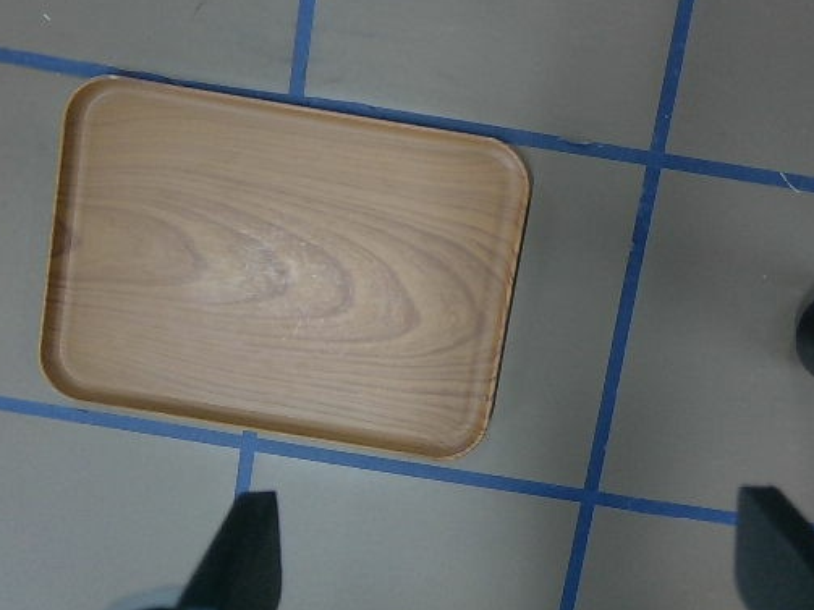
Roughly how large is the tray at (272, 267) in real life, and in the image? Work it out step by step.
Real span ≈ 31.1 cm
Opposite edges: (53, 230), (508, 305)
Apparent span = sqrt((508 - 53)^2 + (305 - 230)^2) = 461 px
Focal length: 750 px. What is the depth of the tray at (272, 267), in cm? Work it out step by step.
Distance = focal length * real span / apparent span = 750 * 31.1 / 461 = 50.6 cm
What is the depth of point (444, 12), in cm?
49.2
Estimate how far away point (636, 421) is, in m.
0.523
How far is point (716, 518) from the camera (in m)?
0.532
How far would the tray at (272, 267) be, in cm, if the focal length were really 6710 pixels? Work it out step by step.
Distance = focal length * real span / apparent span = 6710 * 31.1 / 461 = 452.7 cm
